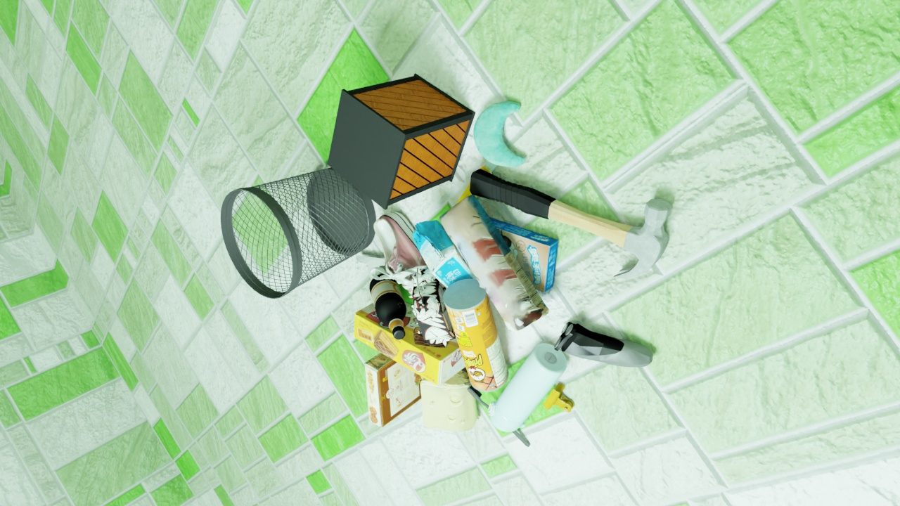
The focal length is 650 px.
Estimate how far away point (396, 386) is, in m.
1.312
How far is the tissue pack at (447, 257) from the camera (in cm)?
112.5
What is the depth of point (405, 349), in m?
1.253
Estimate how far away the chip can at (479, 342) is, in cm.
114.3
